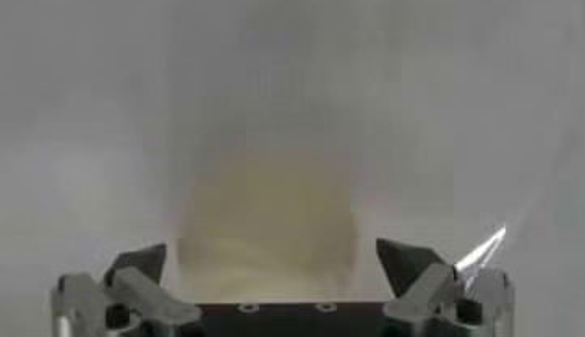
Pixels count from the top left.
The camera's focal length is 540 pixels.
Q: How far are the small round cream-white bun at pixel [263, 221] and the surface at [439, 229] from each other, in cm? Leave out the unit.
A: 9.7
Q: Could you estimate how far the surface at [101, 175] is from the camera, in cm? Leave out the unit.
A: 22.4
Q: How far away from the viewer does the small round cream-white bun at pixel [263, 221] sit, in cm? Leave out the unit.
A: 25.2
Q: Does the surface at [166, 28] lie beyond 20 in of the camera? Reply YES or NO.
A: NO
